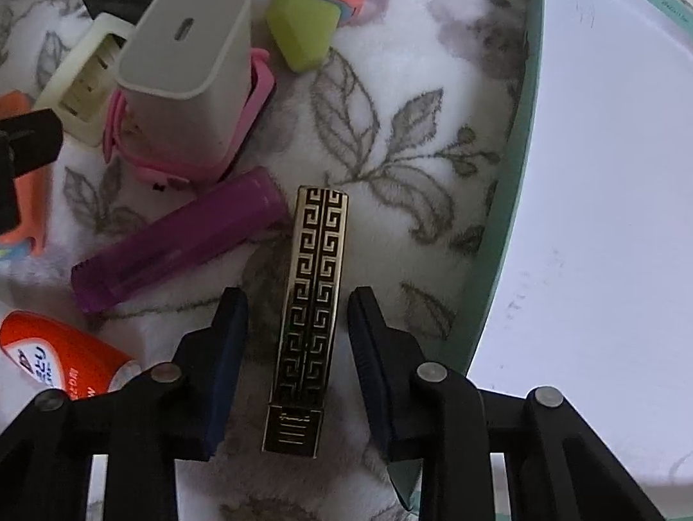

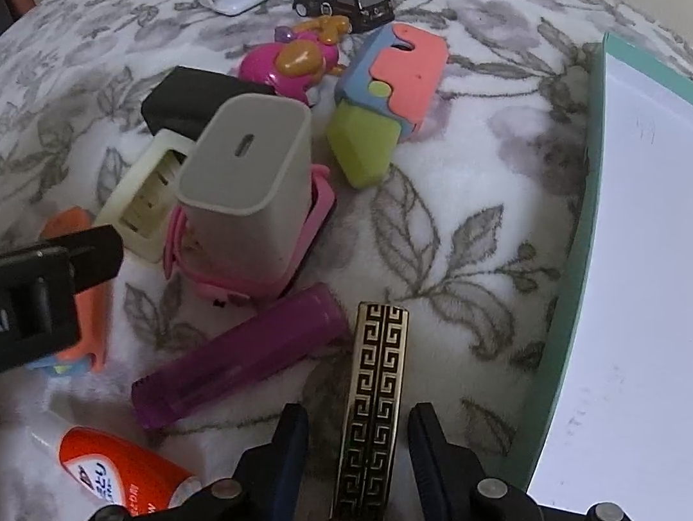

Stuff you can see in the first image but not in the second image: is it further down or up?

down

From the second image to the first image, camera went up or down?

down

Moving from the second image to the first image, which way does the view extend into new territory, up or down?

down

